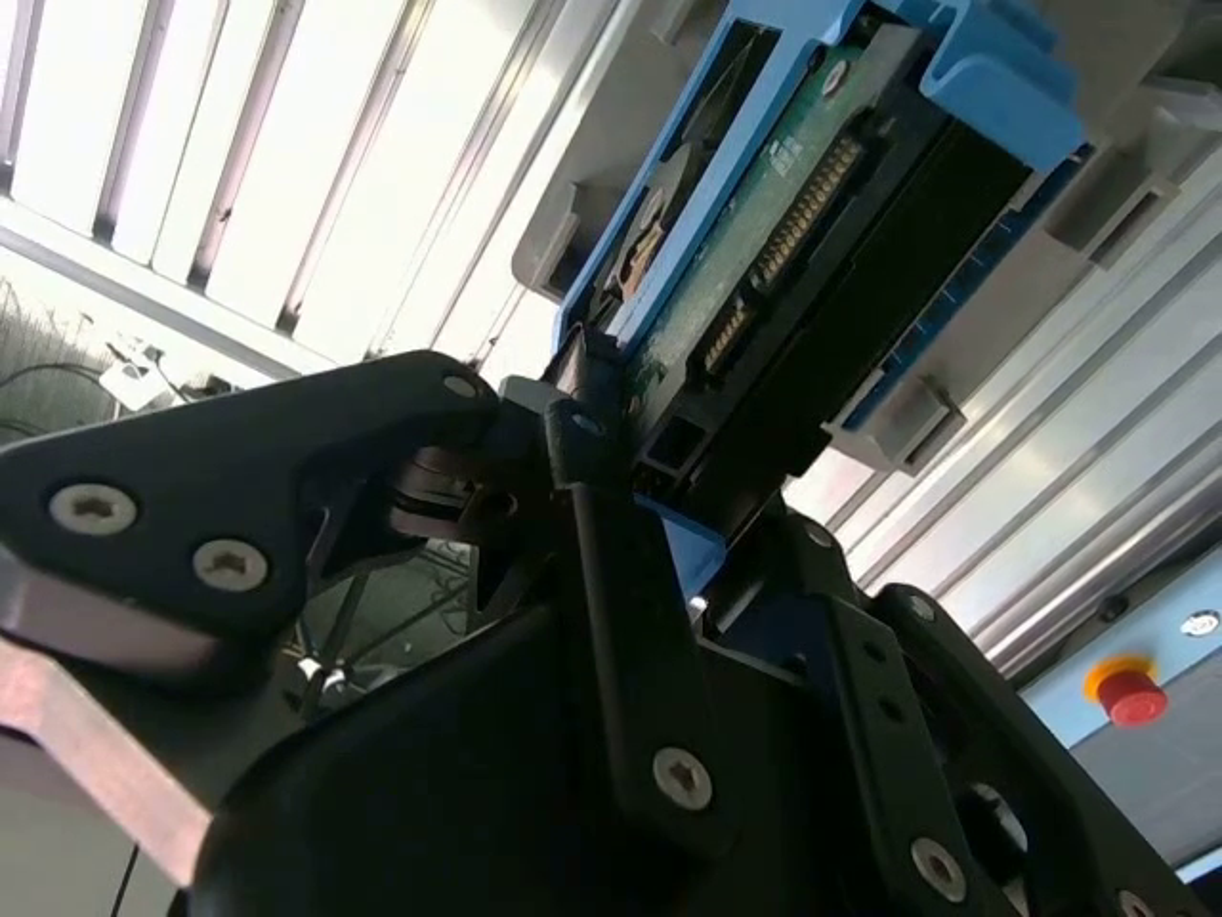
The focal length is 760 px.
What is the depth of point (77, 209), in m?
0.31
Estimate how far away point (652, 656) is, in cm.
7.7
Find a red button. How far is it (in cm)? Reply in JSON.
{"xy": [1135, 702], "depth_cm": 38.3}
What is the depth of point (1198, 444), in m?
0.36
